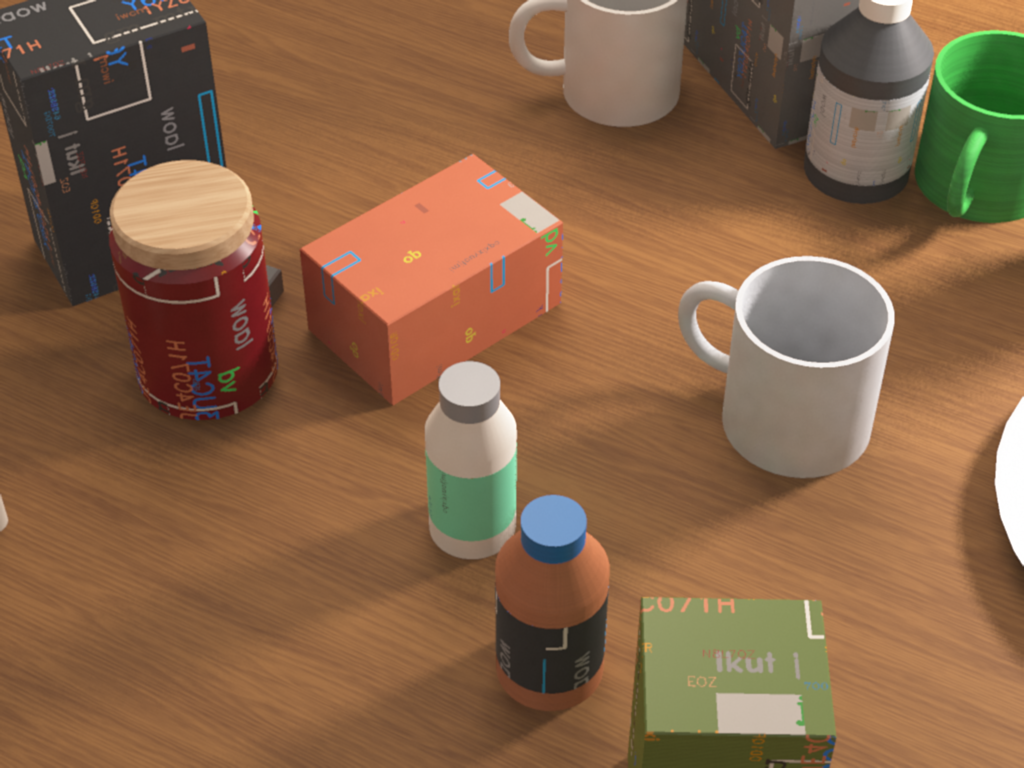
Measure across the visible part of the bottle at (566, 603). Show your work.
Actual size ≈ 5.2 cm
Endpoints: (495, 603), (607, 603)
Size in pixels = 607 - 495 = 112 px
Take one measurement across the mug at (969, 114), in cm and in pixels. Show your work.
Actual size ≈ 11.4 cm
Endpoints: (969, 34), (969, 219)
Size in pixels = 219 - 34 = 185 px
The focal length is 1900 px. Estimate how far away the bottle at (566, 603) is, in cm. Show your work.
Depth = focal length * actual size / size in pixels = 1900 * 5.2 / 112 = 88.2 cm
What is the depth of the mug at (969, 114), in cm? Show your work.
Depth = focal length * actual size / size in pixels = 1900 * 11.4 / 185 = 117.1 cm
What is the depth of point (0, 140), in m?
1.230
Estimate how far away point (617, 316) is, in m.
1.120
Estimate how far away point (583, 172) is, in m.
1.209
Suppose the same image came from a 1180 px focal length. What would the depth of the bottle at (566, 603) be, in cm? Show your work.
Depth = focal length * actual size / size in pixels = 1180 * 5.2 / 112 = 54.8 cm
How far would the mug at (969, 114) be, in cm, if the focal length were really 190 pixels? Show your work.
Depth = focal length * actual size / size in pixels = 190 * 11.4 / 185 = 11.7 cm
